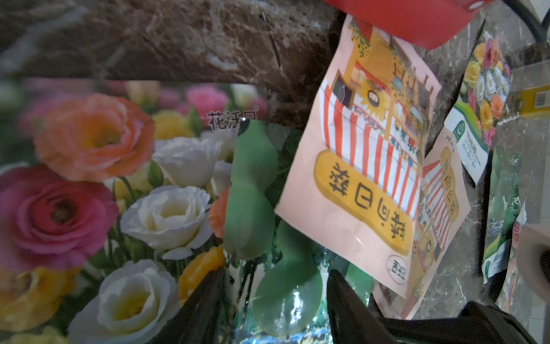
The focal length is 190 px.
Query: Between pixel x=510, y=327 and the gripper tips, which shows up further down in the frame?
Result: Pixel x=510, y=327.
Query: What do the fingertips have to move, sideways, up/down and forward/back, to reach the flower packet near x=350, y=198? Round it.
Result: Right: 4 centimetres, up: 3 centimetres and forward: 2 centimetres.
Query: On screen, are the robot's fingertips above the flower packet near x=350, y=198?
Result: No.
